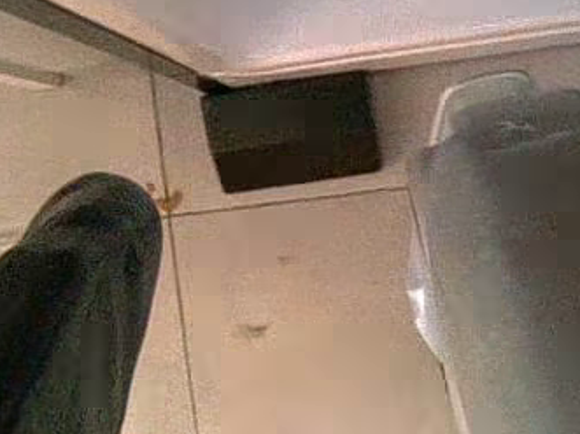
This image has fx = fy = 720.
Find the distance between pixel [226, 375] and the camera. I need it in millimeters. 580
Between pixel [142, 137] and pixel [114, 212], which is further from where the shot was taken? pixel [142, 137]
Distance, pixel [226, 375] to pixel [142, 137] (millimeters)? 201
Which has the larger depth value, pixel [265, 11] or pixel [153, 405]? pixel [153, 405]
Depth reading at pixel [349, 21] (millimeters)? 440
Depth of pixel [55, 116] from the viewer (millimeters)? 586
